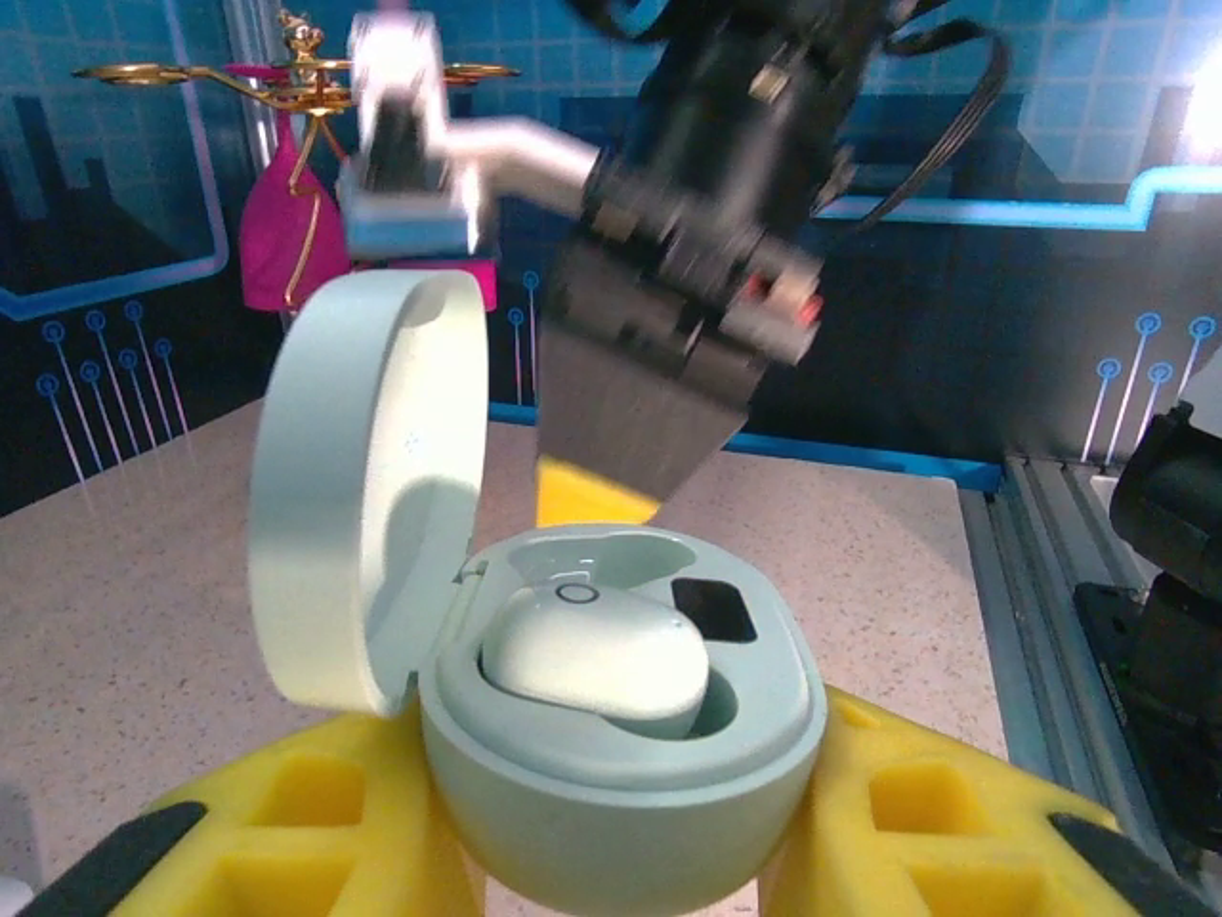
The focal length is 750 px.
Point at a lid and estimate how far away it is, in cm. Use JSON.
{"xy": [350, 478], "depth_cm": 5.1}
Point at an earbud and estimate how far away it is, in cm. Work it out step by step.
Pixel: (613, 654)
Endpoints: (494, 619), (706, 685)
Size in pixels = √((706 − 494)² + (685 − 619)²) = 222 px
True size ≈ 2.0 cm
Depth = focal length × true size / size in pixels = 750 × 2.0 / 222 = 6.8 cm
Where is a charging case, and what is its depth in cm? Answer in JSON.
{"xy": [596, 816], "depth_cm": 5.6}
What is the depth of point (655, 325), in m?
0.193
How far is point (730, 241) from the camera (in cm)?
17.0
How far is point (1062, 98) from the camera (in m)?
0.546
